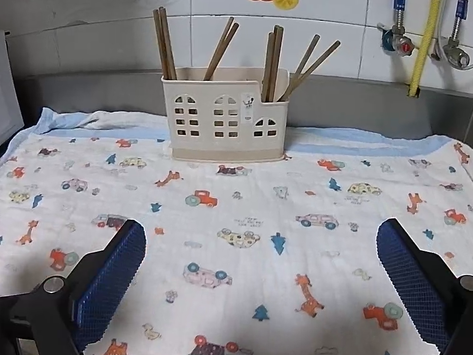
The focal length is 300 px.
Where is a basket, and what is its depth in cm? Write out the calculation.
Pixel: (217, 119)
Endpoints: (167, 115), (287, 115)
Apparent size = 287 - 167 = 120 px
True size ≈ 19.0 cm
Distance from the camera = focal length × true size / apparent size = 300 × 19.0 / 120 = 47.5 cm
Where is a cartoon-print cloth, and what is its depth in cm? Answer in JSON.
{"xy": [260, 316], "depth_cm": 26.0}
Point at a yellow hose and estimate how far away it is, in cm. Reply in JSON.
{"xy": [414, 80], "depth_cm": 54.6}
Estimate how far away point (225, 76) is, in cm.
48.7
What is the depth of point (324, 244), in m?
0.35
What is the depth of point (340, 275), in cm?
30.5
